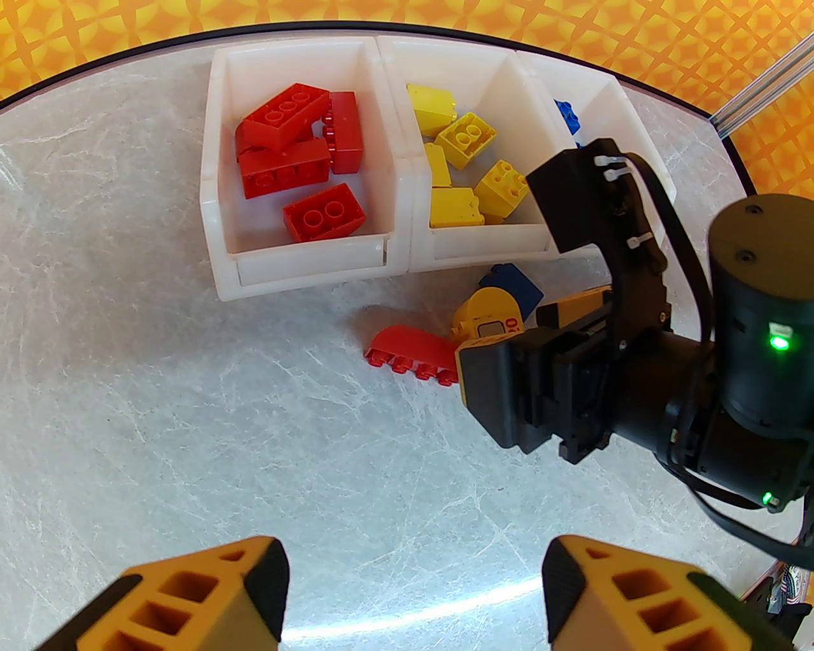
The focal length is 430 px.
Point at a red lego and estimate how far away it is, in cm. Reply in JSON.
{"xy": [409, 349], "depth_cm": 25.8}
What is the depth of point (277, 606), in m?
0.079
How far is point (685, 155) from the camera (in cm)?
43.9
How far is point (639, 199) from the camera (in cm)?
16.7
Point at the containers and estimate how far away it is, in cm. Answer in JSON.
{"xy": [407, 255], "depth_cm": 26.3}
